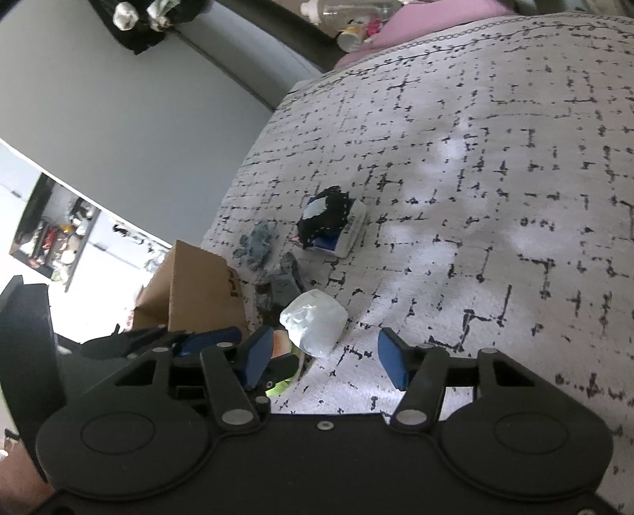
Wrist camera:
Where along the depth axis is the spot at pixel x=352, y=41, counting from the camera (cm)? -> 54.3
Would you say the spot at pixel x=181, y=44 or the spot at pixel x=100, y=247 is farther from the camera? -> spot at pixel x=100, y=247
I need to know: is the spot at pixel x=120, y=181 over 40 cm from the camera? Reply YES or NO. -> YES.
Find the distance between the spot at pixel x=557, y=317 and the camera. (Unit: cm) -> 11.6
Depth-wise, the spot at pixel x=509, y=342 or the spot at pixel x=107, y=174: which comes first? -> spot at pixel x=509, y=342
